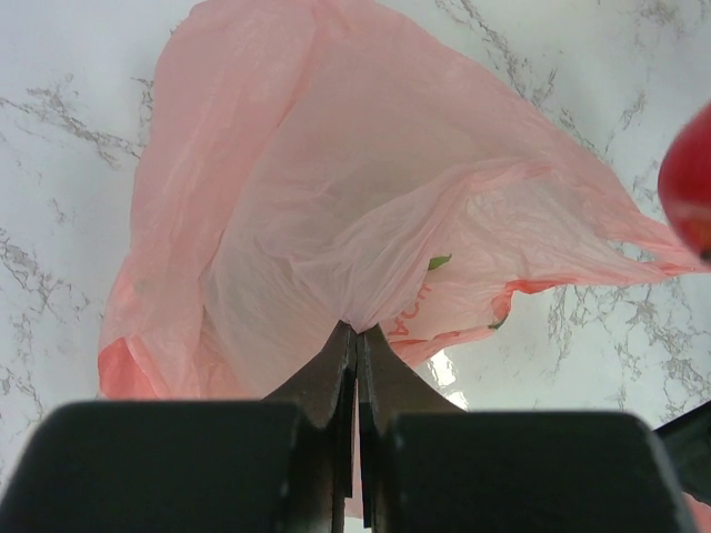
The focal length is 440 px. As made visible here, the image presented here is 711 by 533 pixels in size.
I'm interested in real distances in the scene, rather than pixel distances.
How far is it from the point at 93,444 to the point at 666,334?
0.501 meters

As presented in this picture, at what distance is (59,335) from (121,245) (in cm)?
8.1

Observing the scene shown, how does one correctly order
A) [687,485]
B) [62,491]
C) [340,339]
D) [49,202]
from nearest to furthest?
[62,491]
[340,339]
[49,202]
[687,485]

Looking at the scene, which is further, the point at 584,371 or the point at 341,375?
the point at 584,371

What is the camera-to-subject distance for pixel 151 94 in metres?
0.327

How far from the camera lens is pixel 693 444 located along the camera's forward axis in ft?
1.402

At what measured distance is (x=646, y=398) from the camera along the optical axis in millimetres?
417

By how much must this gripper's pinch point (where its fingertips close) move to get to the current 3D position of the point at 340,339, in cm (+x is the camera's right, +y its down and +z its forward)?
(-0.4, 0.1, -3.2)

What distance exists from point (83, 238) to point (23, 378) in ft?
0.370

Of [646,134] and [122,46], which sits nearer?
[122,46]

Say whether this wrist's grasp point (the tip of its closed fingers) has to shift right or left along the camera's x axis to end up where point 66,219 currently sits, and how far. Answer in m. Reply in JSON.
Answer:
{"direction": "left", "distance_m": 0.218}

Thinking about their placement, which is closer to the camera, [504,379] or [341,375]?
[341,375]

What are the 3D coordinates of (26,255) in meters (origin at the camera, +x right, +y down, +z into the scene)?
(-0.247, -0.009, 0.317)

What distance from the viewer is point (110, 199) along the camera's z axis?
0.325 metres

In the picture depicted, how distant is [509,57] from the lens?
1.235 ft

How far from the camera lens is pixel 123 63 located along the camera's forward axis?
0.323m

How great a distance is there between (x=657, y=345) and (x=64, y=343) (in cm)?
51.8

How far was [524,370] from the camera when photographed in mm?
393

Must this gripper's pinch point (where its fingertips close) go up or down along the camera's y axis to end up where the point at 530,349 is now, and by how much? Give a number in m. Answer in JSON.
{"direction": "down", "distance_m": 0.055}

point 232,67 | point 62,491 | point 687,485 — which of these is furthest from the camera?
point 687,485

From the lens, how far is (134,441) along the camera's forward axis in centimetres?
3.2

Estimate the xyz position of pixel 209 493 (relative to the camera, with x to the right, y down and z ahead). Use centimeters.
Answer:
(-1.1, 1.6, 3.0)

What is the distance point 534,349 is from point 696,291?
0.180 m

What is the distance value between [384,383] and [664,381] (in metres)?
0.450

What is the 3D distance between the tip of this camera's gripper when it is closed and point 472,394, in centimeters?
27.2

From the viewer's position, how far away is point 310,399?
0.079 meters

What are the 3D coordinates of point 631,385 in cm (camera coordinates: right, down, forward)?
(25.9, 11.3, 41.4)
